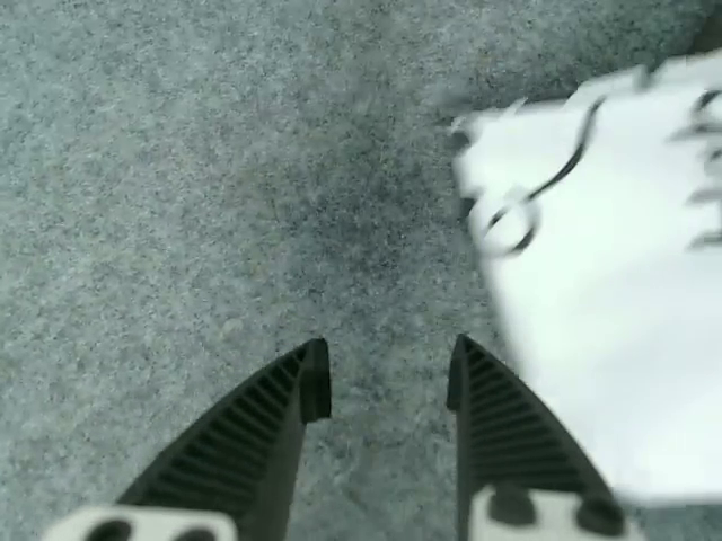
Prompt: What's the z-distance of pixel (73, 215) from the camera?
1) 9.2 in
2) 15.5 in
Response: 1) 9.2 in

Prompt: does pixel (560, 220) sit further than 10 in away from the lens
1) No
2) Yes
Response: 1) No

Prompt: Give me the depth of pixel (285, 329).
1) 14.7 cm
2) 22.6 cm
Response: 2) 22.6 cm

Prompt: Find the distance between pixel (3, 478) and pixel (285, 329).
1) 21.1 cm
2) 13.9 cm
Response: 2) 13.9 cm

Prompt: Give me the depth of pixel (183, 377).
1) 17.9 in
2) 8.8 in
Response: 2) 8.8 in

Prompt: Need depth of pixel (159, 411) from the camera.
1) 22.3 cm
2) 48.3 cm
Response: 1) 22.3 cm

